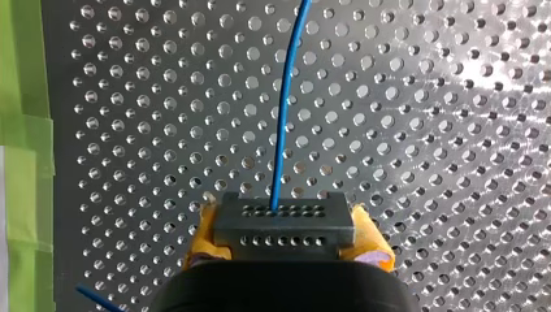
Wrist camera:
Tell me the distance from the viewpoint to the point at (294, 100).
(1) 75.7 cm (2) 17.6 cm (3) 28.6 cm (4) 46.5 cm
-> 3
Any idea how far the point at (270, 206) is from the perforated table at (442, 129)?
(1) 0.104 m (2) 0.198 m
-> 2
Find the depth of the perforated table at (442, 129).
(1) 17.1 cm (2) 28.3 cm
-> 2
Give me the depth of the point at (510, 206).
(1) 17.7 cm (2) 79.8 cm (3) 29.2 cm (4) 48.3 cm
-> 3
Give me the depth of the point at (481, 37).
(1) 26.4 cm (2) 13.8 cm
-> 1
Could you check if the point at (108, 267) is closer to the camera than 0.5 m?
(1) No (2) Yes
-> 2
